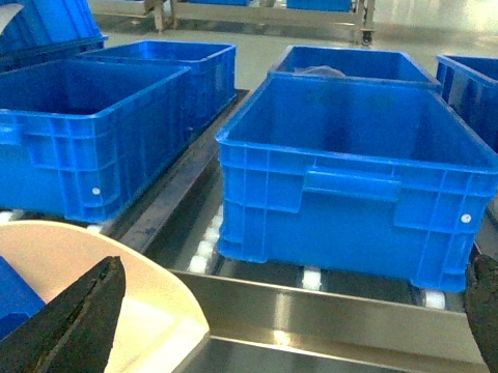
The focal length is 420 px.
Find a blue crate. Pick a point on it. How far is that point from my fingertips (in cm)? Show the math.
Where the fingertips would meet: pixel (289, 270), depth ~ 10.1 cm
Blue crate: pixel (352, 176), depth ~ 44.8 cm
Forward = object depth - fingertip depth = 44.8 - 10.1 = 34.7 cm
Right of the fingertips ~ 9.9 cm
Down from the fingertips ~ -2.3 cm
Straight-line distance = sqrt(forward**2 + right**2 + down**2) = sqrt(34.7**2 + 9.9**2 + (-2.3)**2) = 36.2 cm
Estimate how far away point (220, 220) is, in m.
0.651
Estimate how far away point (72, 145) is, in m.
0.551
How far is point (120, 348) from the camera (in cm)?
26.5
